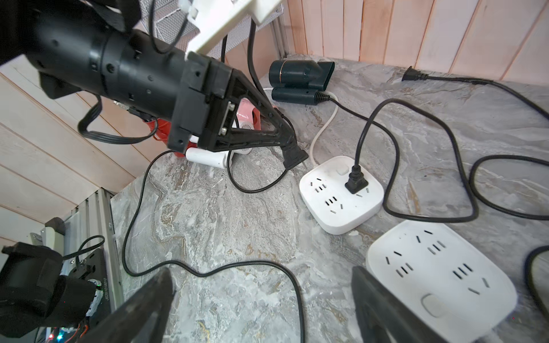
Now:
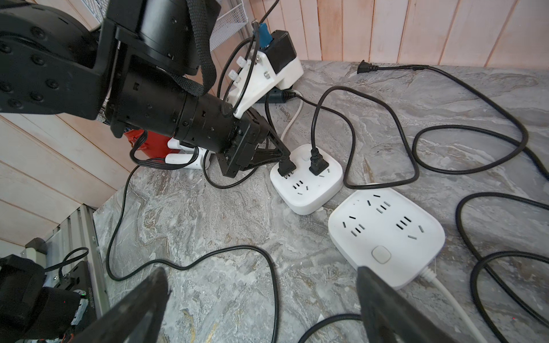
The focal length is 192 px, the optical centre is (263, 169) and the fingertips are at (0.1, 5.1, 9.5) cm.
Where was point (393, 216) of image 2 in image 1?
[449, 261]
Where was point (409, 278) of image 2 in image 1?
[468, 341]
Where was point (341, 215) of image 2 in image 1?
[384, 248]
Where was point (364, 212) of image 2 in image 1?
[412, 249]
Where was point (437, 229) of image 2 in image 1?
[507, 286]
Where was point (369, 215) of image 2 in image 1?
[418, 254]
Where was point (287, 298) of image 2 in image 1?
[314, 331]
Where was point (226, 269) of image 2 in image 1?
[246, 284]
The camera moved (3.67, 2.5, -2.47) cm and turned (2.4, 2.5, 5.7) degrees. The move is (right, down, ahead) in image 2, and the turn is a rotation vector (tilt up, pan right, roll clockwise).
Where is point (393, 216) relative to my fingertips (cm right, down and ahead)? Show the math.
Match in image 1: (449, 261)
Lens distortion: small
Without the rotation = (449, 261) rotated by (-2.4, -2.5, -5.7) degrees = (445, 249)
Parallax in x = 445 - 393 = 52 px
Pixels from centre = 445 - 263 = 182 px
Depth = (focal length * move right - pixels from centre * move ahead) / parallax = (192 * 3.67 - 182 * (-2.47)) / 52 = (704.64 - (-449.54)) / 52 = 1154.18 / 52 = 22.2 cm
Right of the camera ≈ 15.1 cm
Down from the camera ≈ 5.2 cm
Offset = (right, down, depth) - fingertips = (15.1, 5.2, 22.2) - (0.1, 5.1, 9.5) = (15.0, 0.1, 12.7) cm
Between the fingers? no
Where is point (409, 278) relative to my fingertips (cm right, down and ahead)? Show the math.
Match in image 1: (468, 341)
Lens distortion: small
Without the rotation = (468, 341) rotated by (-2.4, -2.5, -5.7) degrees = (474, 326)
Parallax in x = 474 - 409 = 65 px
Pixels from centre = 474 - 263 = 211 px
Depth = (focal length * move right - pixels from centre * move ahead) / parallax = (192 * 3.67 - 211 * (-2.47)) / 65 = (704.64 - (-521.17)) / 65 = 1225.81 / 65 = 18.9 cm
Right of the camera ≈ 14.4 cm
Down from the camera ≈ 10.1 cm
Offset = (right, down, depth) - fingertips = (14.4, 10.1, 18.9) - (0.1, 5.1, 9.5) = (14.3, 5.0, 9.4) cm
Between the fingers? no
